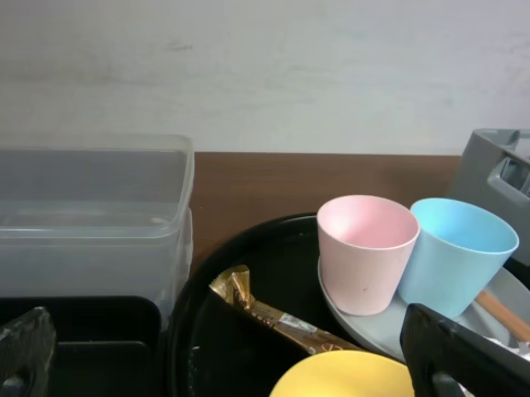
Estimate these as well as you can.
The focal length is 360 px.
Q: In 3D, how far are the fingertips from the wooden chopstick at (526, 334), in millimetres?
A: 299 mm
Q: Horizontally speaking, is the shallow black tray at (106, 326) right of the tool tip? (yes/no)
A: no
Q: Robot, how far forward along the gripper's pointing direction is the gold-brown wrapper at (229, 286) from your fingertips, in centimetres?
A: 19.1 cm
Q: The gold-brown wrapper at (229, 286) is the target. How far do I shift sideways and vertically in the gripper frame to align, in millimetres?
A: 3 mm left, 145 mm down
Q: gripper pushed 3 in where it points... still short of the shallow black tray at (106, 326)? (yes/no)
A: yes
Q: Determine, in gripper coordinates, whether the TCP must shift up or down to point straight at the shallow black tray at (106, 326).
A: down
